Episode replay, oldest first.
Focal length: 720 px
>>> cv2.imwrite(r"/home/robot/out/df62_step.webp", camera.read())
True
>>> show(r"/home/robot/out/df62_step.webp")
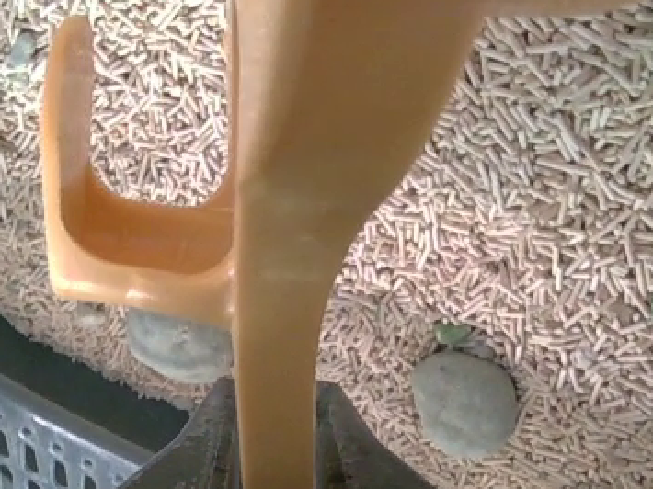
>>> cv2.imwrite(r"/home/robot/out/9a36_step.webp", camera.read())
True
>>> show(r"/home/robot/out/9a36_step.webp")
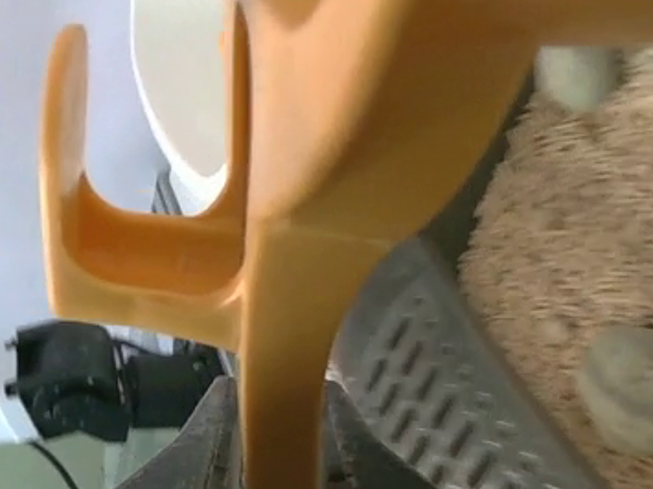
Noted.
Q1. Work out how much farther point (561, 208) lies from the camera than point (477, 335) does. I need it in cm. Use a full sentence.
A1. The extra depth of point (561, 208) over point (477, 335) is 3.8 centimeters.

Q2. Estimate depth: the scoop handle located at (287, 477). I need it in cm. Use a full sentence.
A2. The camera is separated from the scoop handle located at (287, 477) by 9.3 centimeters.

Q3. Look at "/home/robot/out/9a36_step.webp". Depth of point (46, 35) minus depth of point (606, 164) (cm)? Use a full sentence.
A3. With point (606, 164) set to zero depth, point (46, 35) sits at 48.4 centimeters.

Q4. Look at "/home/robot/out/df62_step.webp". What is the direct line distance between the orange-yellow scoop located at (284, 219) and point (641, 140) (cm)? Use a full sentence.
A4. The orange-yellow scoop located at (284, 219) and point (641, 140) sit about 9.2 centimeters from each other.

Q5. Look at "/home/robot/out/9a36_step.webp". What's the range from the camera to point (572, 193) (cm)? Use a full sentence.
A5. By my estimate, point (572, 193) is 21.8 centimeters from the camera.

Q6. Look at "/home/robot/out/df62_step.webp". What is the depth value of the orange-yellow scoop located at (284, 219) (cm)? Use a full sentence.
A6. The orange-yellow scoop located at (284, 219) has a depth from the camera of 8.2 centimeters.

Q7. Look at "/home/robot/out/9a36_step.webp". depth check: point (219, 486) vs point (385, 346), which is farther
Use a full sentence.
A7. Ranking point (219, 486) and point (385, 346) by depth, the farther comes out as point (385, 346).

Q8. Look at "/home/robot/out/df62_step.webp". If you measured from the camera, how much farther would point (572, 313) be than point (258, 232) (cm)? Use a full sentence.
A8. Along the viewing axis, point (572, 313) lies beyond point (258, 232) by 8.2 centimeters.

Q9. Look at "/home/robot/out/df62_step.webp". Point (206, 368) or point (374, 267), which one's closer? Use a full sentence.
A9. Out of point (374, 267) and point (206, 368), closest to the camera is point (374, 267).

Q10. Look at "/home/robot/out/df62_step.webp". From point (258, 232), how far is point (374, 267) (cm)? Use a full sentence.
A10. In the real scene, point (258, 232) and point (374, 267) are separated by 10.0 centimeters, point to point.

